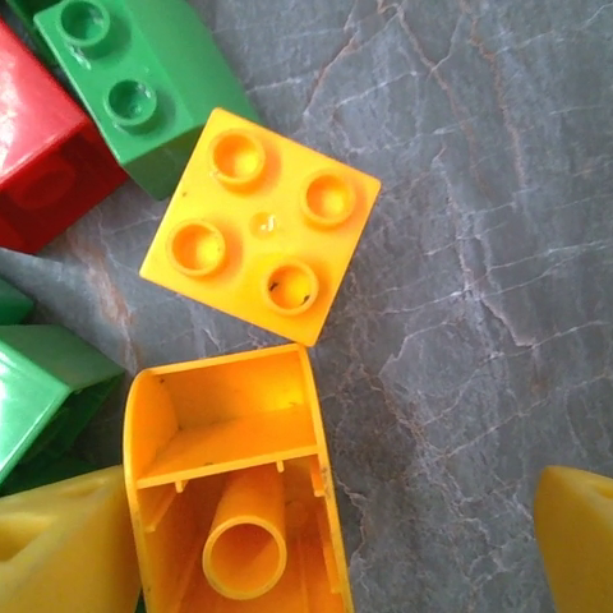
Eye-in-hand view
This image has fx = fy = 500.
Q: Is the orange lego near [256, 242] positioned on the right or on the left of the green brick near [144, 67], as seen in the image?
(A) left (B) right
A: B
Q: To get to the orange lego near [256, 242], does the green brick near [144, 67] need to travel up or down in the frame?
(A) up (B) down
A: B
